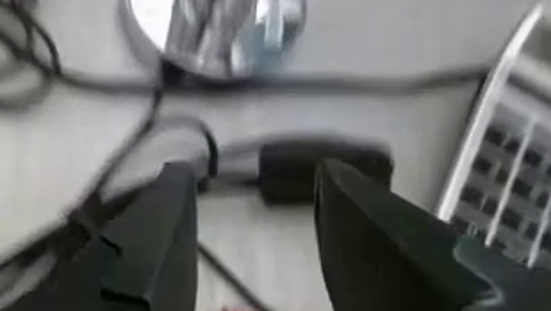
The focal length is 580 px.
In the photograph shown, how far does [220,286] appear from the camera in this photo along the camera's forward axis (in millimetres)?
258

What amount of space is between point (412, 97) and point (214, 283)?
0.150 m

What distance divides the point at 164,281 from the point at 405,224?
3.4cm

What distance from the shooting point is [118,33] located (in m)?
0.284

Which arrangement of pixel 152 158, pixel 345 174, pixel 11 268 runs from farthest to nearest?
pixel 152 158 → pixel 11 268 → pixel 345 174

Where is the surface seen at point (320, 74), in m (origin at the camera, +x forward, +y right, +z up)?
(0.313, 0.023, 0.044)

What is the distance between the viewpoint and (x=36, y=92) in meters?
0.257

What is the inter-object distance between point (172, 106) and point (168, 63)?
0.021 meters

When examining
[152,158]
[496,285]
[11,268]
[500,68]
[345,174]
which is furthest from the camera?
[500,68]

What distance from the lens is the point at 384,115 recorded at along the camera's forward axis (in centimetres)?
31.7

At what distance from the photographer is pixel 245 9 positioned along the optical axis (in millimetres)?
283

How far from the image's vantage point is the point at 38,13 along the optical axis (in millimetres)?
274

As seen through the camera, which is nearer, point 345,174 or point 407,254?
point 407,254

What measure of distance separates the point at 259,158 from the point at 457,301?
0.653 ft

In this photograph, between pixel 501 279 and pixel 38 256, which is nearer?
pixel 501 279

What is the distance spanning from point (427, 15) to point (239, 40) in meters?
0.129

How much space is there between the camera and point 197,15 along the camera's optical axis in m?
0.283

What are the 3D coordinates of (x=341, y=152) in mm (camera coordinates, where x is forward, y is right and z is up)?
(274, 29, 2)

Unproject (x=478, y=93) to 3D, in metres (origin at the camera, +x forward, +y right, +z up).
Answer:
(0.337, 0.111, 0.035)

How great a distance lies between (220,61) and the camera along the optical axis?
0.920 feet

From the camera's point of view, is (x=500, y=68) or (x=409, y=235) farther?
(x=500, y=68)

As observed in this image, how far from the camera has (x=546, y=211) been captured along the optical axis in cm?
30.2

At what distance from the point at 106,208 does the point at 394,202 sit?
0.579ft
